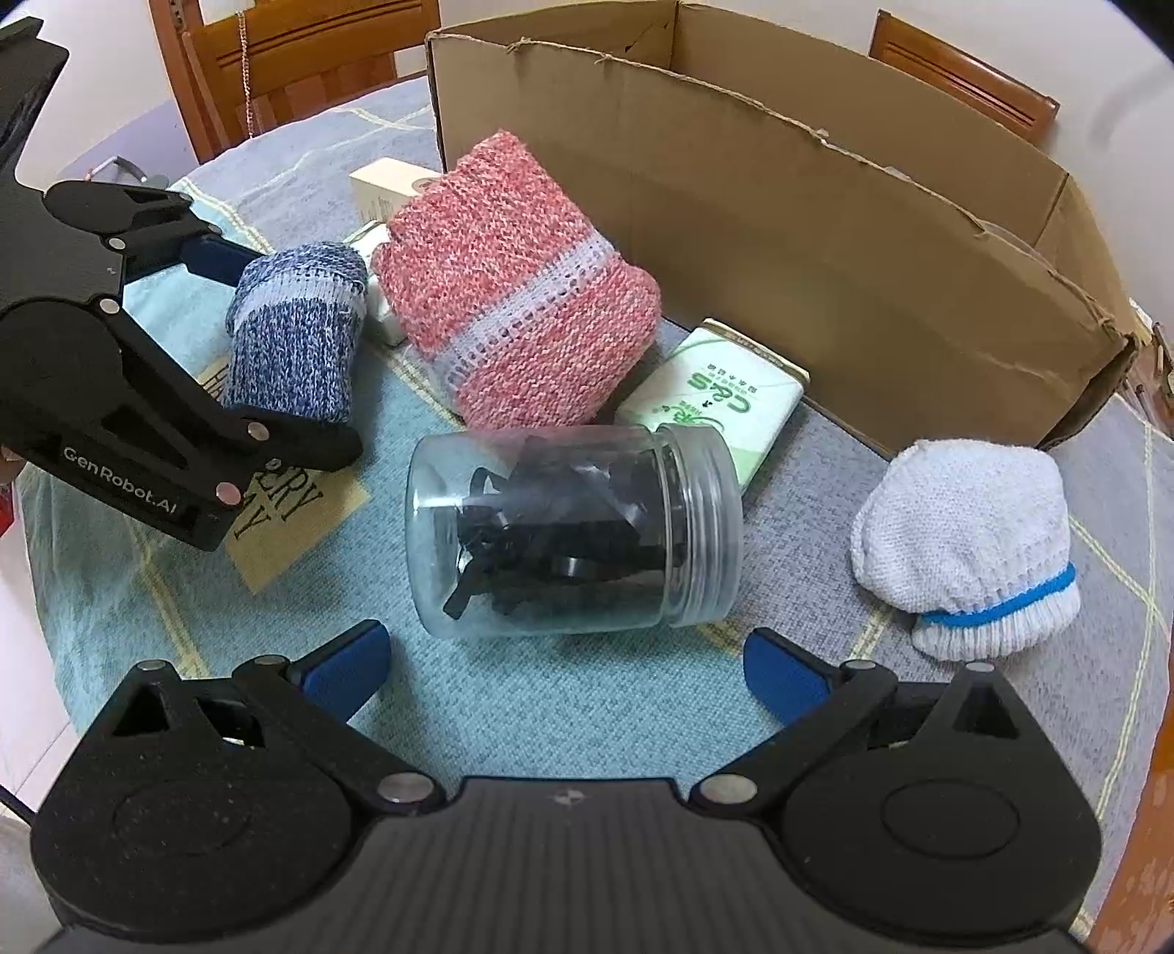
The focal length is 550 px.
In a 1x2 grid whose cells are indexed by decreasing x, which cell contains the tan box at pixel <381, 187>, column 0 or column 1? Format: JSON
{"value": "column 1"}
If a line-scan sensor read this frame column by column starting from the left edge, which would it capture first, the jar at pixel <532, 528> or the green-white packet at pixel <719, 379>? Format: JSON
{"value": "the jar"}
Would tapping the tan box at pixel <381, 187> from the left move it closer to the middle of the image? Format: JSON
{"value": "yes"}
